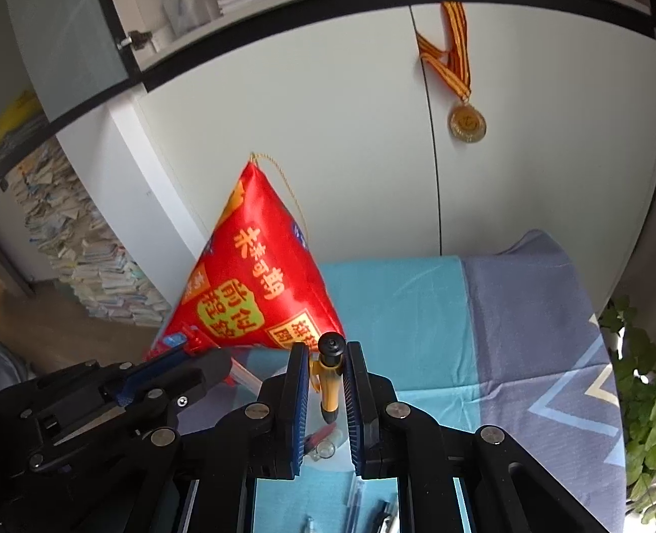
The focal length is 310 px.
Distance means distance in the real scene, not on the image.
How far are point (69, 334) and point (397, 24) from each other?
2.073 m

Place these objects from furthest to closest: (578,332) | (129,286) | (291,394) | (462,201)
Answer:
1. (129,286)
2. (462,201)
3. (578,332)
4. (291,394)

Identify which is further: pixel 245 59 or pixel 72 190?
pixel 72 190

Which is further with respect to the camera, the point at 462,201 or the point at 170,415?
the point at 462,201

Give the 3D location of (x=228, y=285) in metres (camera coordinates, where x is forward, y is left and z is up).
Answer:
(0.269, 0.090, -0.017)

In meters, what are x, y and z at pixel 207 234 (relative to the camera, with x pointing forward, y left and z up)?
(0.701, 0.288, 0.078)

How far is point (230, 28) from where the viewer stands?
1.248 ft

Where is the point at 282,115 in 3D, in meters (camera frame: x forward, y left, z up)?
(0.472, 0.075, 0.253)

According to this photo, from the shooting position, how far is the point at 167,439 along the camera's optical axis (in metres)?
0.064

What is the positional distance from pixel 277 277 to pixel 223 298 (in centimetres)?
5.4

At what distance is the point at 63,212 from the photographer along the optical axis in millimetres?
797

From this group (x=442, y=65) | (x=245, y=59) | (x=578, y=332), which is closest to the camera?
(x=578, y=332)

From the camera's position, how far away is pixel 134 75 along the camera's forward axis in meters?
0.425

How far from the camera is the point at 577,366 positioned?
22.1 centimetres

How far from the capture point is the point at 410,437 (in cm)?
6.7

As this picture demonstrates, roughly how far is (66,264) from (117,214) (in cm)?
84.7

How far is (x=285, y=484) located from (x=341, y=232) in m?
0.489

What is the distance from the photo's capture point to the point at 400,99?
0.422 m

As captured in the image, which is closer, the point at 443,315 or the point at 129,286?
the point at 443,315

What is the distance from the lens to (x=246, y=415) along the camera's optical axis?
0.076 m

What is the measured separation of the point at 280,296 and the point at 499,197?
45.6 centimetres

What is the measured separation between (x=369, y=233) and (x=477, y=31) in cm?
43.5

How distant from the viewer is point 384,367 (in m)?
0.295
